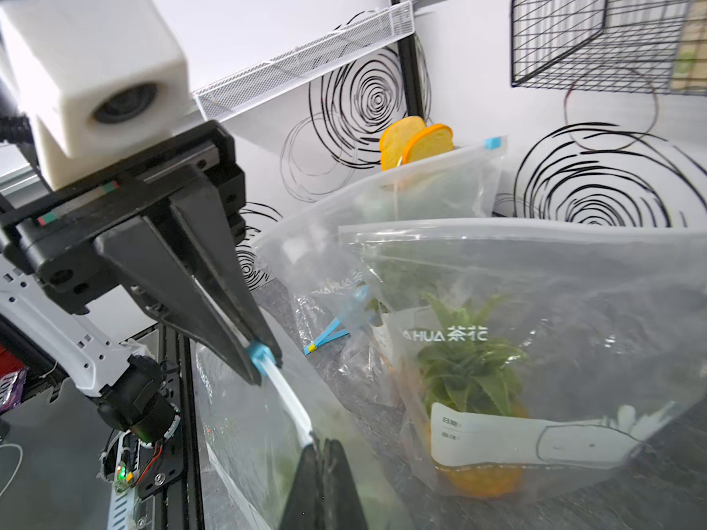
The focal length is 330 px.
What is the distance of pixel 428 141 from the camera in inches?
21.82

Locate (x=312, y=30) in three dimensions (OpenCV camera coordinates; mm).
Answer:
(-89, -450, 675)

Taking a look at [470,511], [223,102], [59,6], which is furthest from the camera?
[223,102]

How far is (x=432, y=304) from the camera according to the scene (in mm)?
245

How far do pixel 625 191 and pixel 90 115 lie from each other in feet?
2.215

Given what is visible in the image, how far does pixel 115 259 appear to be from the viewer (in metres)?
0.113

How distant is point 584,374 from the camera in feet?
0.720

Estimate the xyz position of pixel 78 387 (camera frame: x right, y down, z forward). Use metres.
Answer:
(-0.365, 0.151, 0.394)

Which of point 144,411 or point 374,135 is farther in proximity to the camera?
point 374,135

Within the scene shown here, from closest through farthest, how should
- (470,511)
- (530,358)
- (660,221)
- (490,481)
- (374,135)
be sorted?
(530,358) → (490,481) → (470,511) → (660,221) → (374,135)

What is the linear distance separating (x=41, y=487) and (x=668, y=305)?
2.665ft

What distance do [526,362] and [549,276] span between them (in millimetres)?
64

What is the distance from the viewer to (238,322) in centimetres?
13.8

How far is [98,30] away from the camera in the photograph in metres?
0.064

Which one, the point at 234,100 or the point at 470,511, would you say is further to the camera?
the point at 234,100

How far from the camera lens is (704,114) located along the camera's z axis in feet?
1.430

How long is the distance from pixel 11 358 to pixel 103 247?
99.1 cm

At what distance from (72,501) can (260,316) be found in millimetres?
596

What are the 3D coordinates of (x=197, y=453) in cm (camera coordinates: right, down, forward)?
(-24.1, 26.9, 47.2)

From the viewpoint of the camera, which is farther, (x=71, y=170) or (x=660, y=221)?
(x=660, y=221)

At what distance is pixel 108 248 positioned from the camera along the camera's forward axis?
11.2cm

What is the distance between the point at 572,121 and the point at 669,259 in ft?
1.525

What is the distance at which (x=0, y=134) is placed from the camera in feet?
0.452
